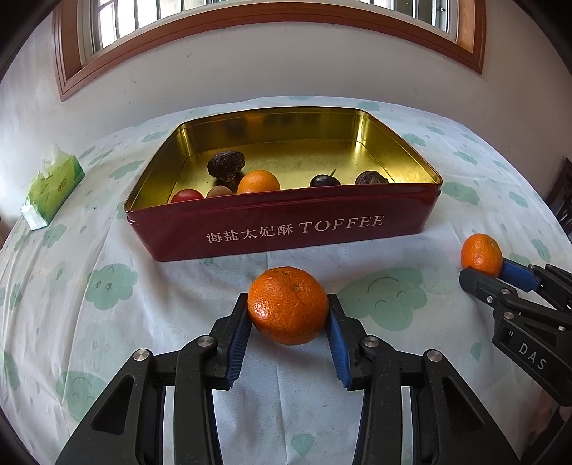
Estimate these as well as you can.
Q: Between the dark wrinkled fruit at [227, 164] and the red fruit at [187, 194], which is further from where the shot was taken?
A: The dark wrinkled fruit
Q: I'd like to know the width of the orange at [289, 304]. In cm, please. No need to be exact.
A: 4 centimeters
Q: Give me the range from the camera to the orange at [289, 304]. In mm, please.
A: 95 millimeters
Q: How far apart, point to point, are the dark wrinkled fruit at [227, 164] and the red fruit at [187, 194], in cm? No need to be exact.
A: 5 centimeters
